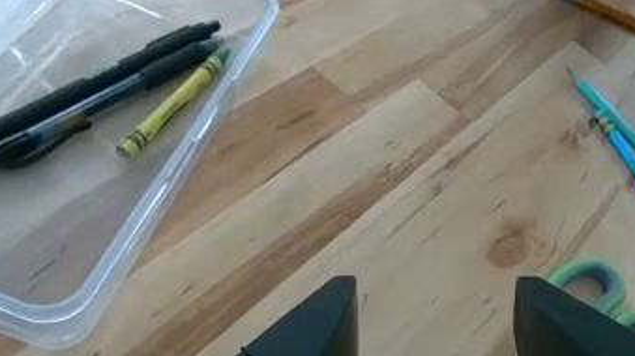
In this image, the black pen seen at x=90, y=85 sits on the gripper's left.
Along the tool axis, the black pen seen at x=90, y=85 sits beyond the tool tip by 190 millimeters.
